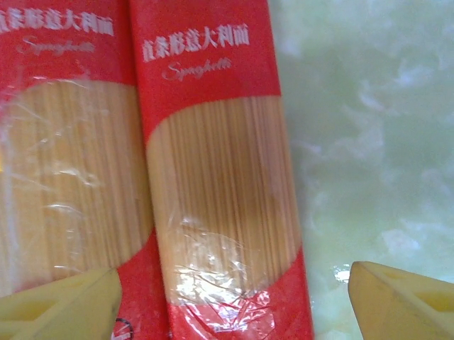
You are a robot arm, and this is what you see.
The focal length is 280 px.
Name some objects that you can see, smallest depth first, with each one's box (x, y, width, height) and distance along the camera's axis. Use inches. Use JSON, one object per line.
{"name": "red spaghetti package", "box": [0, 0, 169, 340], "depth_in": 5.7}
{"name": "red spaghetti package", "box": [131, 0, 183, 340], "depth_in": 6.0}

